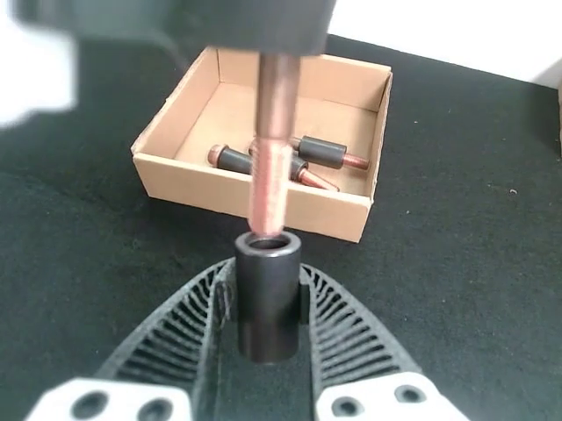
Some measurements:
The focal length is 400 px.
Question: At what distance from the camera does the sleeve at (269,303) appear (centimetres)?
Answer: 11.7cm

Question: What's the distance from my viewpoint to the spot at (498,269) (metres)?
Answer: 0.267m

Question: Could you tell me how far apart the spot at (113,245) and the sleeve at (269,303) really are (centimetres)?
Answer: 19.6cm

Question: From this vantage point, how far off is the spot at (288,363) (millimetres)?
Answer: 225mm

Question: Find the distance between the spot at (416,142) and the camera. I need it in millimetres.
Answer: 350mm

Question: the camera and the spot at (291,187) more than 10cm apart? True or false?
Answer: True

